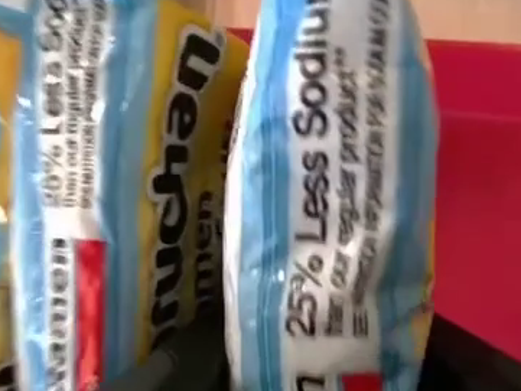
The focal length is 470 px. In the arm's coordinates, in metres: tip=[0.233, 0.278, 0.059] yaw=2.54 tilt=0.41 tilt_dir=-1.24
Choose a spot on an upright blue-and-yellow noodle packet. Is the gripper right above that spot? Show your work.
Upright blue-and-yellow noodle packet: at (332, 214)
Spot straight below the gripper: (319, 312)
Offset right in the image ≈ 0.013 m
Offset up in the image ≈ 0.027 m
Image right, in the arm's axes = (cos(yaw), sin(yaw)) = (cos(2.54), sin(2.54)) = (-0.824, 0.566)
Image up, in the arm's axes = (-sin(yaw), cos(yaw)) = (-0.566, -0.824)
Move = offset right × image right + offset up × image up = 0.013 × (-0.824, 0.566) + 0.027 × (-0.566, -0.824) = (-0.026, -0.015) m
New position = tip + move = (0.233, 0.278) + (-0.026, -0.015) = (0.207, 0.263) m
Distance to move = √((-0.026)² + (-0.015)²) = 0.030 m
Lined up (within 0.02 m)? 0.030 ≥ 0.02, so no
